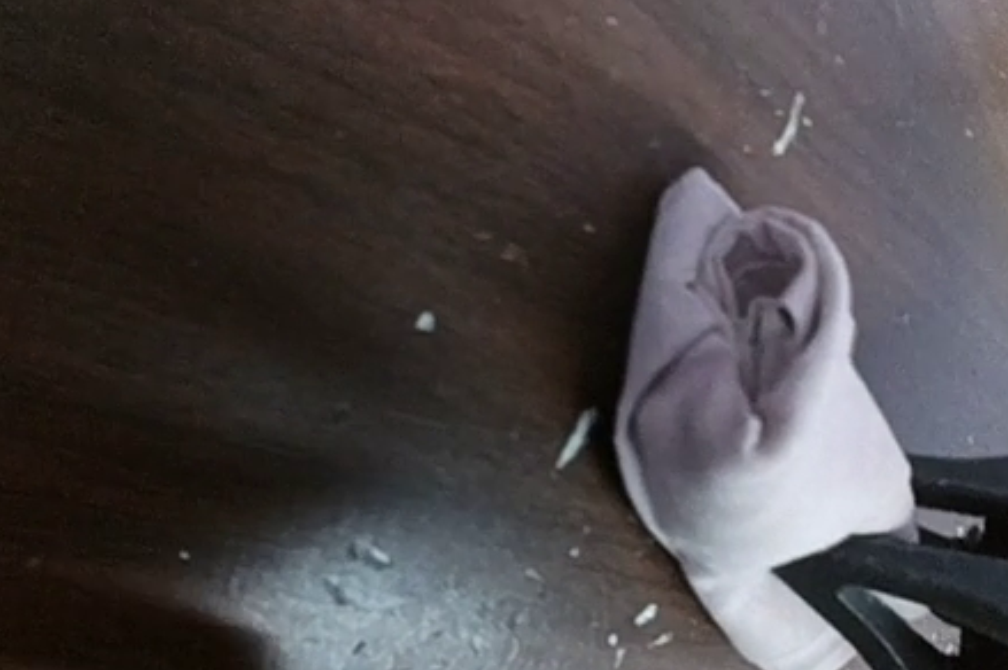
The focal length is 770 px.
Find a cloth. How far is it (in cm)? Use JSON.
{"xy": [758, 450], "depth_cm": 10.6}
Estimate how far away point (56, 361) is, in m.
0.070
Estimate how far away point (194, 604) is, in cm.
8.8
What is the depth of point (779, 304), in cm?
11.0
